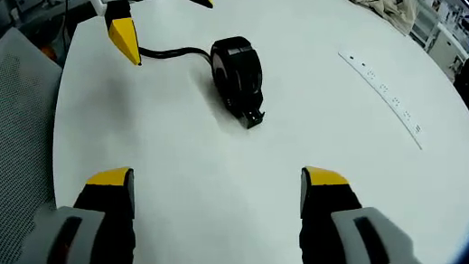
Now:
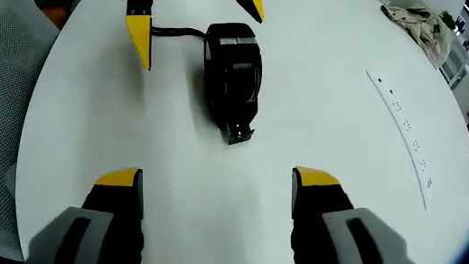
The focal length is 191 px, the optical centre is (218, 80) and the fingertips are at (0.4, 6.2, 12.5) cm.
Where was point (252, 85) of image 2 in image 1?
[256, 80]
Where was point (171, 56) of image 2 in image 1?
[178, 72]
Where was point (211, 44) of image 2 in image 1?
[221, 56]
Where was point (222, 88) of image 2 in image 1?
[237, 85]
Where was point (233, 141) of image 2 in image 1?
[251, 125]
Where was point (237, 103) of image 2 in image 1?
[248, 95]
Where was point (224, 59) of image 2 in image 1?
[234, 64]
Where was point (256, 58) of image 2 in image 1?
[255, 60]
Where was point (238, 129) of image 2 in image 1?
[251, 115]
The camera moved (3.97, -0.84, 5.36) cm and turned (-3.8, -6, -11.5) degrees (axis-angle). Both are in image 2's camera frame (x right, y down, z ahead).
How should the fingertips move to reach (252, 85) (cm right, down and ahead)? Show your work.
Same point in image 1: (256, 80)
Lens distortion: small
Without the rotation = (256, 80) rotated by (3.8, 6, 11.5) degrees = (278, 77)
Disparity in x = 278 - 252 = 26 px
Pixels from centre = 278 - 218 = 60 px
Depth = (focal length * move right - pixels from centre * move ahead) / disparity = (191 * 3.97 - 60 * 5.36) / 26 = (758.27 - 321.6) / 26 = 436.67 / 26 = 16.8 cm
Right of the camera = (x - centre x) * depth / focal length = (252 - 218) * 16.8 / 191 = 3.0 cm
Down from the camera = (y - centre y) * depth / focal length = (85 - 80) * 16.8 / 191 = 0.4 cm
Offset = (right, down, depth) - fingertips = (3.0, 0.4, 16.8) - (0.4, 6.2, 12.5) = (2.6, -5.8, 4.3) cm
Would the fingertips close on that exact spot? no
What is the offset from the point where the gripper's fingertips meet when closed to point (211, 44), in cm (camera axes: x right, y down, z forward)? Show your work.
Same point in image 1: (221, 56)
Lens distortion: small
Without the rotation = (221, 56) rotated by (3.8, 6, 11.5) degrees = (247, 46)
Disparity in x = 247 - 211 = 36 px
Pixels from centre = 247 - 218 = 29 px
Depth = (focal length * move right - pixels from centre * move ahead) / disparity = (191 * 3.97 - 29 * 5.36) / 36 = (758.27 - 155.44) / 36 = 602.83 / 36 = 16.7 cm
Right of the camera = (x - centre x) * depth / focal length = (211 - 218) * 16.7 / 191 = -0.6 cm
Down from the camera = (y - centre y) * depth / focal length = (44 - 80) * 16.7 / 191 = -3.1 cm
Offset = (right, down, depth) - fingertips = (-0.6, -3.1, 16.7) - (0.4, 6.2, 12.5) = (-1.0, -9.3, 4.2) cm
Would the fingertips close on that exact spot? no
